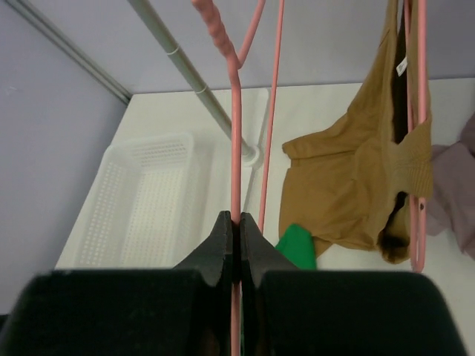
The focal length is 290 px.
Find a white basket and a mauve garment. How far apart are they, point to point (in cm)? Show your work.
White basket: pixel (144, 219), depth ≈ 72.0 cm
Mauve garment: pixel (450, 208), depth ≈ 41.7 cm
Offset in the image plane ≈ 54.7 cm
Depth offset = 72.0 − 41.7 = 30.3 cm
Straight-line distance = √(offset in the image plane² + depth offset²) = √(54.7² + 30.3²) = 62.5 cm
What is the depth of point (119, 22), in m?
0.661
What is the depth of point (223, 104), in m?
0.780
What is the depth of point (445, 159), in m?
0.448
